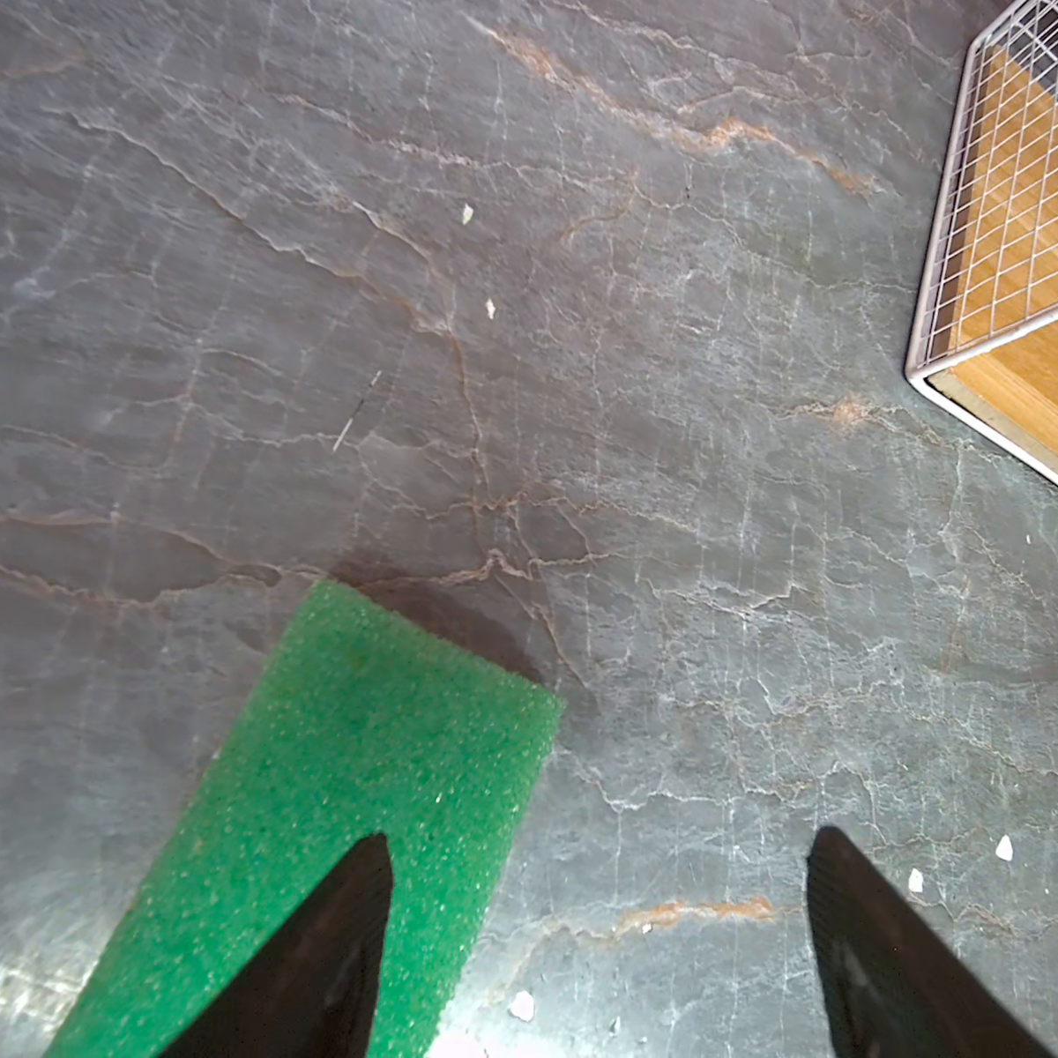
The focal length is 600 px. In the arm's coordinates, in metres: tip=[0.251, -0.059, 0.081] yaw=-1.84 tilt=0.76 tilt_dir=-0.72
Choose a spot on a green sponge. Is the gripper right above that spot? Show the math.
Green sponge: at (391, 736)
Where the gripper would land: (506, 797)
Error right in the picture ≈ -0.028 m
Error up in the picture ≈ 0.014 m
Picture right, in the arm's axes = (cos(yaw), sin(yaw)) = (cos(-1.84), sin(-1.84)) = (-0.266, -0.964)
Picture up, in the arm's axes = (-sin(yaw), cos(yaw)) = (0.964, -0.266)
Move = error right * picture right + error up * picture up = -0.028 * (-0.266, -0.964) + 0.014 * (0.964, -0.266) = (0.021, 0.023) m
New position = tip + move = (0.251, -0.059) + (0.021, 0.023) = (0.272, -0.036) m
Distance to move = sqrt(0.021^2 + 0.023^2) = 0.031 m
Lined up (within 0.02 m)? 0.031 >= 0.02, so no
